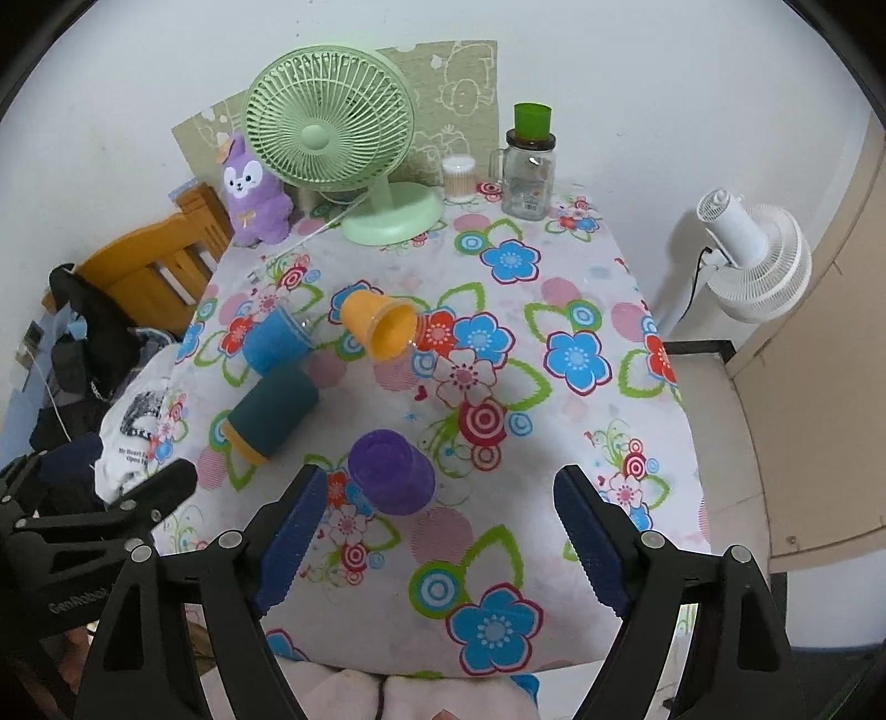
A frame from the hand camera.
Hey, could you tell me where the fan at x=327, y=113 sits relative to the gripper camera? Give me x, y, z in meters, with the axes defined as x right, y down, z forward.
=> (-0.122, -0.286, 0.270)
